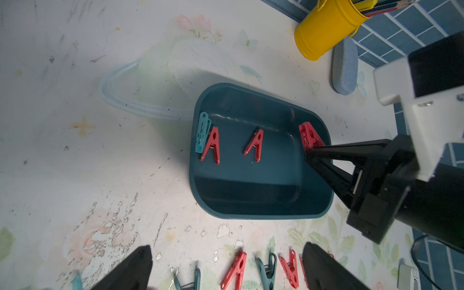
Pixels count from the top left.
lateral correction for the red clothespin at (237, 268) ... right
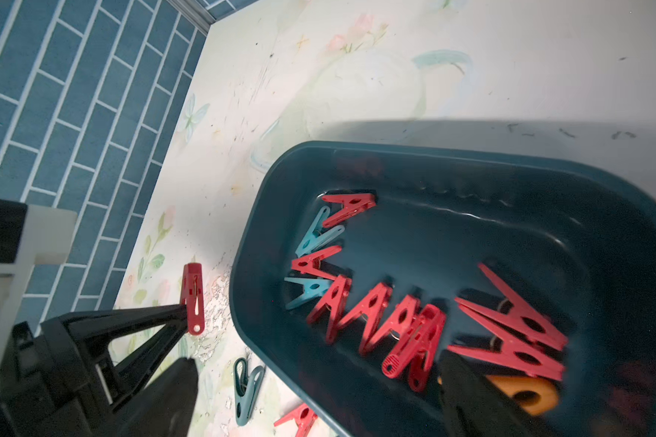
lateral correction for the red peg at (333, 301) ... right
